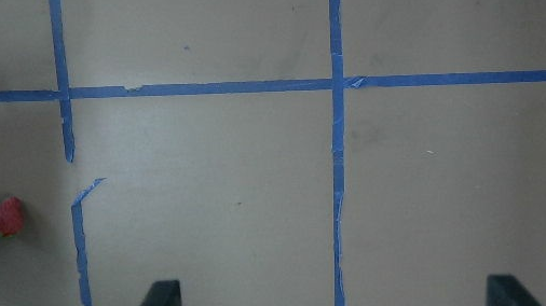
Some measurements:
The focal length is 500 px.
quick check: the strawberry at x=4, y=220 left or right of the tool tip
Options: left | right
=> left
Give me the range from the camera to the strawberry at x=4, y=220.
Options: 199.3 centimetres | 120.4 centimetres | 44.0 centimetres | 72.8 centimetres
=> 44.0 centimetres
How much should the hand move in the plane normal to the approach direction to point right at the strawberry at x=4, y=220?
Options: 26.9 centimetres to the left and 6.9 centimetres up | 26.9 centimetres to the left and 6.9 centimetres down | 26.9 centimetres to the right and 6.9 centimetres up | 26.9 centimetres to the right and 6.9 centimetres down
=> 26.9 centimetres to the left and 6.9 centimetres down
